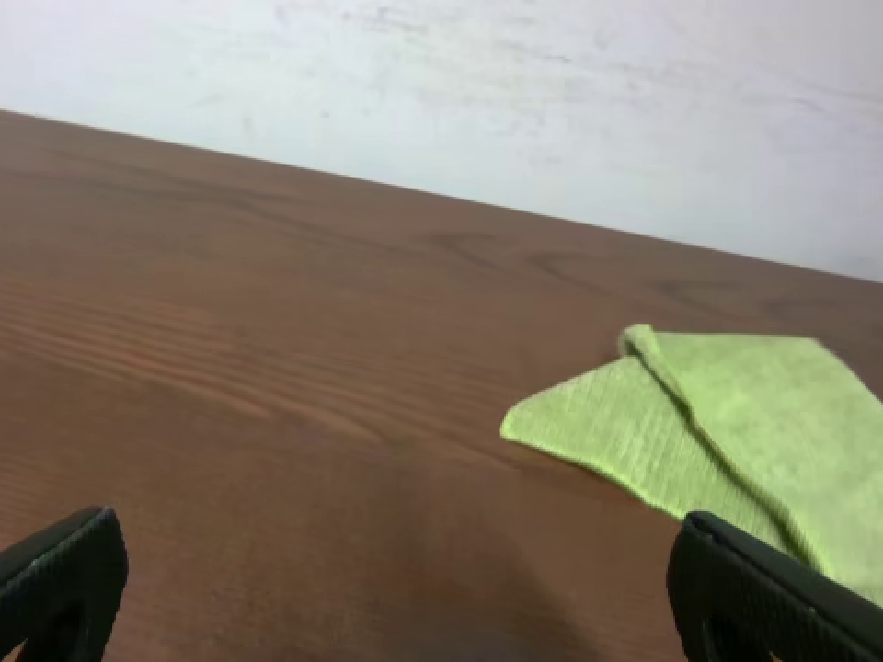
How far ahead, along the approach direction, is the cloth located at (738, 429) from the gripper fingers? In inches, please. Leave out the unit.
8.9
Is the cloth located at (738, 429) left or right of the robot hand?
right
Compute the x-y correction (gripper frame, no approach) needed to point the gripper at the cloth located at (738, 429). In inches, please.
8.2 to the right and 5.5 down
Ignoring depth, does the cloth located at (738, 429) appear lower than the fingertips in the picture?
no
